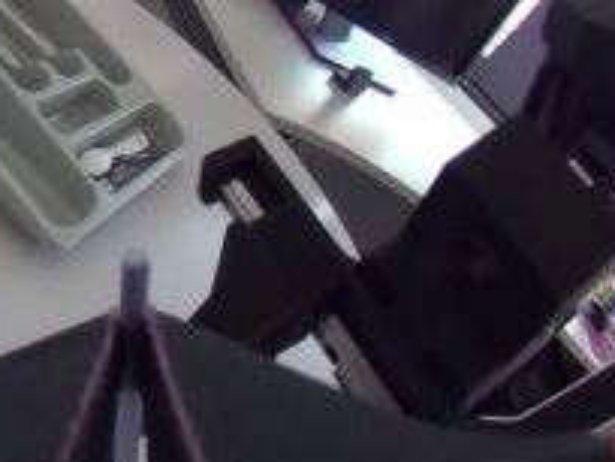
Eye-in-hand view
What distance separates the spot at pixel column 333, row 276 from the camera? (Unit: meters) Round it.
0.19m.

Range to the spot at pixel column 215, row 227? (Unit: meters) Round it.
0.72m.

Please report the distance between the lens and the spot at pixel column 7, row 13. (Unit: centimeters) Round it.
65cm.

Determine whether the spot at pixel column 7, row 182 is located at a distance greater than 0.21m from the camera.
Yep.

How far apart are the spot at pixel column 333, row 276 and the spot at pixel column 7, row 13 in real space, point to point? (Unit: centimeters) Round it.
61cm.

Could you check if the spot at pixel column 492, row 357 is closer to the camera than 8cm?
Nope.

